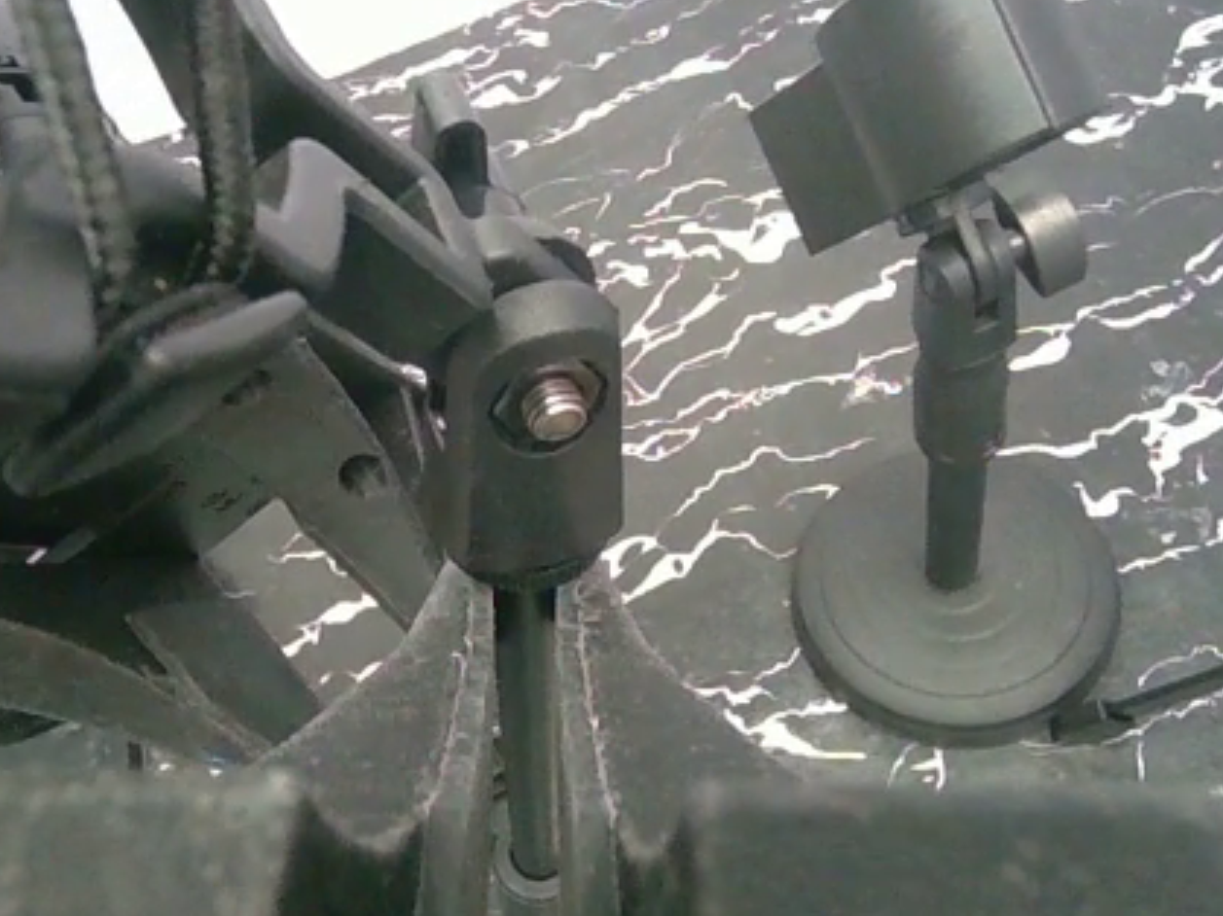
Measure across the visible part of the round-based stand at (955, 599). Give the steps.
Actual span ≈ 10.6 cm
Opposite edges: (795, 599), (1119, 599)
Apparent span = 1119 - 795 = 324 px
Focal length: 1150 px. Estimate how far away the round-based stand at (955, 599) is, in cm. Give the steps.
Depth = focal length × actual span / apparent span = 1150 × 10.6 / 324 = 37.6 cm
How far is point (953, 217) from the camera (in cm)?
25.7
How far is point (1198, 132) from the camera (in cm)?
48.8
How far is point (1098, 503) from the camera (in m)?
0.41
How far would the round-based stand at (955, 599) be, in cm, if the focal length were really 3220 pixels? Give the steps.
Depth = focal length × actual span / apparent span = 3220 × 10.6 / 324 = 105.3 cm
